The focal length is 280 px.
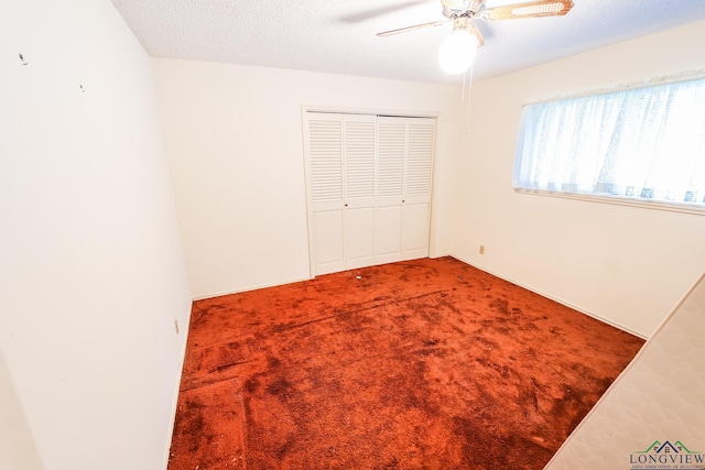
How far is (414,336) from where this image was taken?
7.85ft

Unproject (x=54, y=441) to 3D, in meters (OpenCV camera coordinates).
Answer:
(-0.65, 0.45, 0.62)

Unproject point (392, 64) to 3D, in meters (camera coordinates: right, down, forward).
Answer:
(0.39, -1.66, 2.75)

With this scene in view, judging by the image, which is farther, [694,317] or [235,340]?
[235,340]

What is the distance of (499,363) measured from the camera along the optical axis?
6.78 feet

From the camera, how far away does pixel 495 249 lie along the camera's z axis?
3568 millimetres

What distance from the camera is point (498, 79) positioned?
326 centimetres

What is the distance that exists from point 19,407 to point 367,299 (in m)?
2.62

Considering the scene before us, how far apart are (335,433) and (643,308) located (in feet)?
8.65

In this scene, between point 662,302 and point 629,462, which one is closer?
point 629,462

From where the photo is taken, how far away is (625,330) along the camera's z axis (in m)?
2.43

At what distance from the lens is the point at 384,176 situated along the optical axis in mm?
3680

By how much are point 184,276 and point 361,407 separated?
208cm

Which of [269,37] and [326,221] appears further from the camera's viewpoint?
[326,221]

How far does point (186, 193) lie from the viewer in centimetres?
277

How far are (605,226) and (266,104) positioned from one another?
3.36 m

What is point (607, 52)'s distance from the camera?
7.63ft

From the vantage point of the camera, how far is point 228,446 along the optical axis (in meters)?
1.50

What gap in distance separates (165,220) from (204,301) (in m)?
1.14

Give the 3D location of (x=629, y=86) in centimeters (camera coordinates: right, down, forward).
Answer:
(215, -116, 220)

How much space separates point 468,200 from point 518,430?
2.88 metres

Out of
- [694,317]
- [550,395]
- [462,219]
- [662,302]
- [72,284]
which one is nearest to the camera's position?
[694,317]

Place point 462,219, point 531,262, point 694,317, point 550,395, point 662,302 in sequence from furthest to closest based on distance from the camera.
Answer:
point 462,219 > point 531,262 > point 662,302 > point 550,395 > point 694,317
